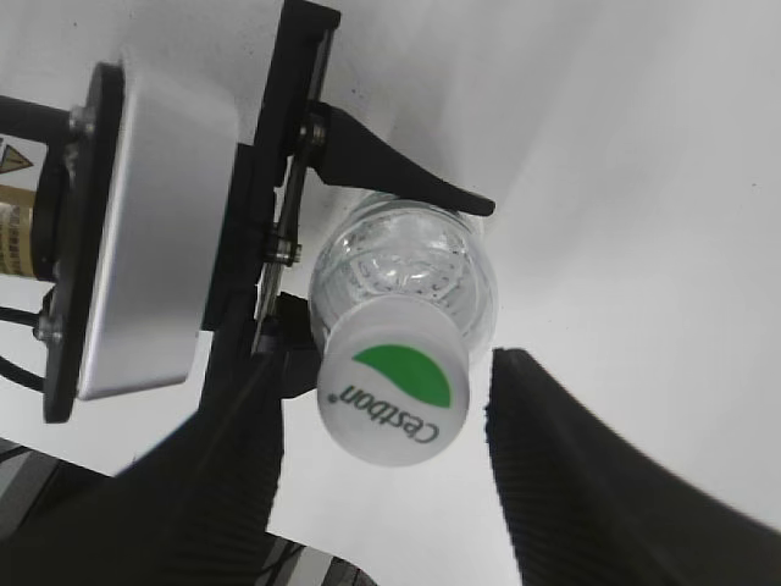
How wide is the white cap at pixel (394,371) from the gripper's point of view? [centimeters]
Probably around 3.0 cm.
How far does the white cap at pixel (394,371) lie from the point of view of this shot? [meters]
0.117 m, roughly.
